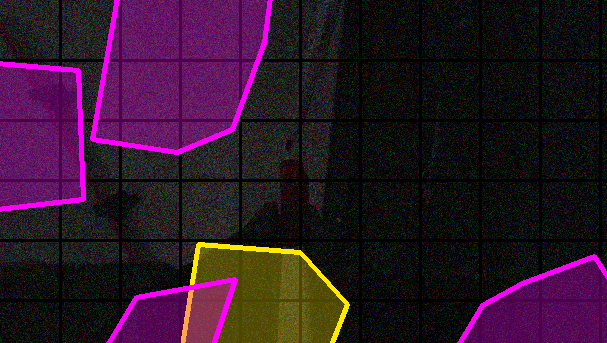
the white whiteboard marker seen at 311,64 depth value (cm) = 12.8
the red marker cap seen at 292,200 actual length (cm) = 4.1
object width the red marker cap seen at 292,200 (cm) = 1.3
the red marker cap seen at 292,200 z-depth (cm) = 14.1
